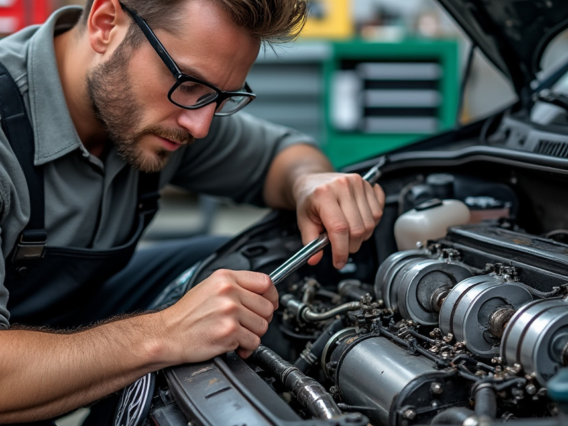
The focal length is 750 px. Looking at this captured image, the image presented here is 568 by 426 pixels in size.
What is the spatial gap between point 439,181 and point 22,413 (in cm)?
98

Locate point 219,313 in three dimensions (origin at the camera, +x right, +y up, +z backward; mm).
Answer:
(-105, -163, -1203)

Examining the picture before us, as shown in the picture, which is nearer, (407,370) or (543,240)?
(407,370)

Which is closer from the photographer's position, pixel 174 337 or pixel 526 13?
pixel 174 337

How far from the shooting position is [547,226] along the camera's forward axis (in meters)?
1.61

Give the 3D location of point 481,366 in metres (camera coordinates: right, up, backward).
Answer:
(0.30, -0.23, -1.15)

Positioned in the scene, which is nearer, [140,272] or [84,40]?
[84,40]

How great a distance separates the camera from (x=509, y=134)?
1.79m

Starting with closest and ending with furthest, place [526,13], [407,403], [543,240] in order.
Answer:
[407,403] → [543,240] → [526,13]

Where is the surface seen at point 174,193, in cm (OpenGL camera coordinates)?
(-88, 16, -593)

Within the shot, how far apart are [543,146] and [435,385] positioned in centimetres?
71

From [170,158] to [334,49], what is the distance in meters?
2.86

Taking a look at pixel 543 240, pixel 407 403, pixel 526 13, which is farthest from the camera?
pixel 526 13

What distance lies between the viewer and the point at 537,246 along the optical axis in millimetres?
1321

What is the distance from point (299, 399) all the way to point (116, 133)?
27.3 inches

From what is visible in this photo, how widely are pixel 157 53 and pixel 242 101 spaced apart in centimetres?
26

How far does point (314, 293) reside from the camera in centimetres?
159

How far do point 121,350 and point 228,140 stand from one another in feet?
2.90

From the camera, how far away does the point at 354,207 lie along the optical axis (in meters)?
1.56

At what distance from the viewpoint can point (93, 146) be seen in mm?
1663

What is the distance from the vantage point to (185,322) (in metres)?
1.21

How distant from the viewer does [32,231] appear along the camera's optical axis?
1431 millimetres

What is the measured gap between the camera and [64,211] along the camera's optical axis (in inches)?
59.9
